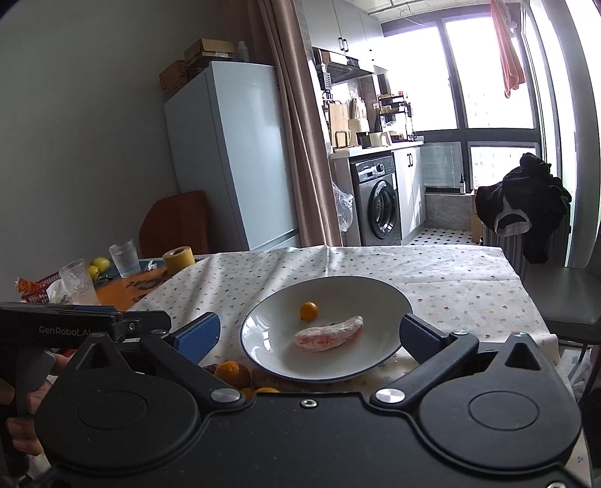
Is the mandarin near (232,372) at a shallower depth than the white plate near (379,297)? Yes.
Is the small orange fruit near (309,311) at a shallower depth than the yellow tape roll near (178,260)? Yes.
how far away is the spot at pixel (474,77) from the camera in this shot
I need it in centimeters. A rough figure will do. 192 cm.
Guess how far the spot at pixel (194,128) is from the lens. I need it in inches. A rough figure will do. 46 in.
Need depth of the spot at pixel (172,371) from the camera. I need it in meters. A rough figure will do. 0.06 m.
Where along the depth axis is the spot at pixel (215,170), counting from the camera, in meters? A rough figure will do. 1.16 m.
